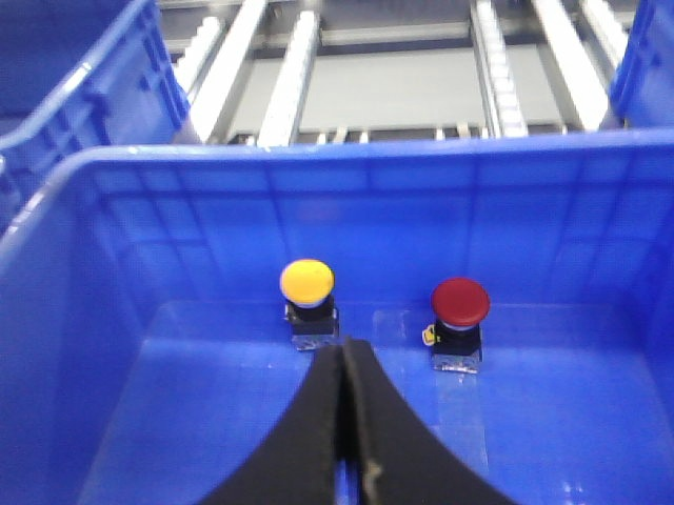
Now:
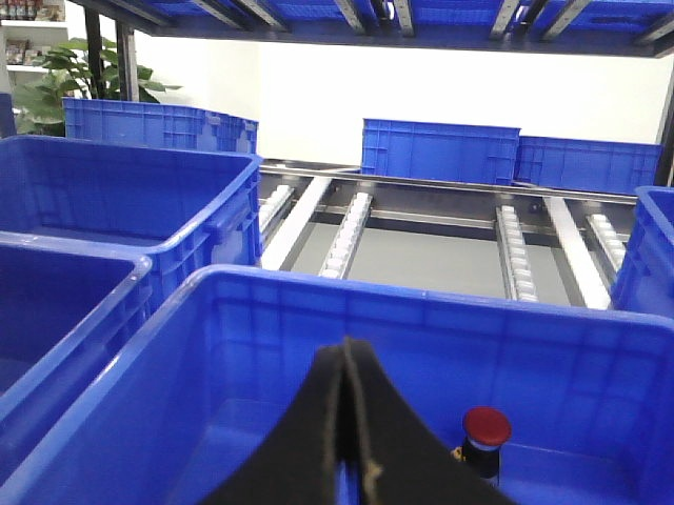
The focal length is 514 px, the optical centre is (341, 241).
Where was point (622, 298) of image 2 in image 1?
[623, 100]
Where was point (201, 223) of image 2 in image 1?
[76, 91]
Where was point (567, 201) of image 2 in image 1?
out of view
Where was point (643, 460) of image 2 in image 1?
[653, 306]
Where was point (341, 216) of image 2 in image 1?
[284, 46]
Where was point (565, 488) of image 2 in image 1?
[558, 346]
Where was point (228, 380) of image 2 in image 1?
[155, 283]
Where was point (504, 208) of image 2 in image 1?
[480, 5]
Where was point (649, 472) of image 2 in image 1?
[660, 320]
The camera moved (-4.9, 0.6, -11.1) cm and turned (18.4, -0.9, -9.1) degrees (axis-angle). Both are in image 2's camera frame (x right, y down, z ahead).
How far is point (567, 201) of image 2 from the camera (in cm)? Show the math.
Match in image 1: out of view, so can't triangulate
Depth ≈ 96.8 cm
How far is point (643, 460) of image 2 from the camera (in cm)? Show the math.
Match in image 1: (653, 306)
Lens distortion: small
Without the rotation = (653, 306) rotated by (-18.4, 0.9, 9.1) degrees = (672, 547)
Shift in y = 547 - 460 = 87 px
Pixels from centre = 547 - 241 = 306 px
Depth = (focal length × move down - pixels from centre × move ahead) / shift = (514 × 0.6 - 306 × (-11.1)) / 87 = (308.4 - (-3396.6)) / 87 = 3705 / 87 = 42.6 cm
